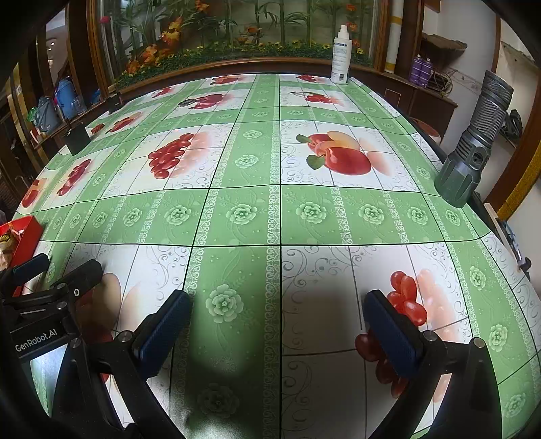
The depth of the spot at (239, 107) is 28.7 centimeters.
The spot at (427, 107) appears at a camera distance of 86.5 centimeters.
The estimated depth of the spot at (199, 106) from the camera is 30.5 centimeters.
